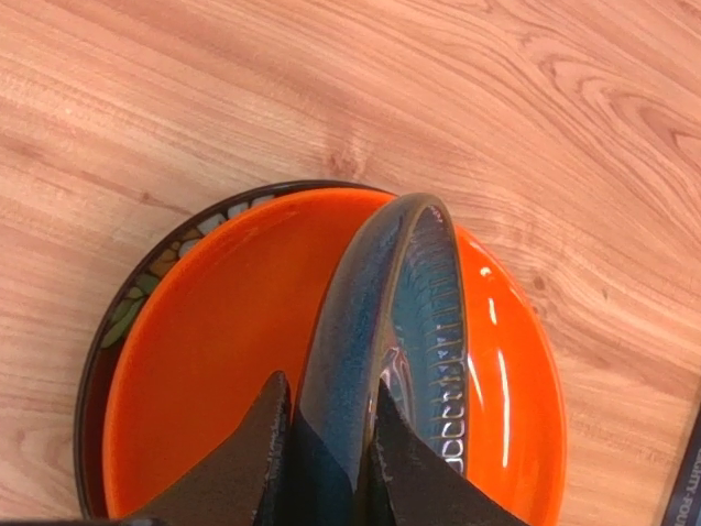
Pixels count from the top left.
Does the gap between the lens and point x=184, y=249 exceed 40 centimetres? Yes or no?
No.

So which is further, point x=134, y=500 or point x=41, y=232?
point x=41, y=232

Is it point x=36, y=114 or point x=397, y=425 that's farther from the camera?
point x=36, y=114

Depth of point x=123, y=339 from the viewer, in cm?
19.4

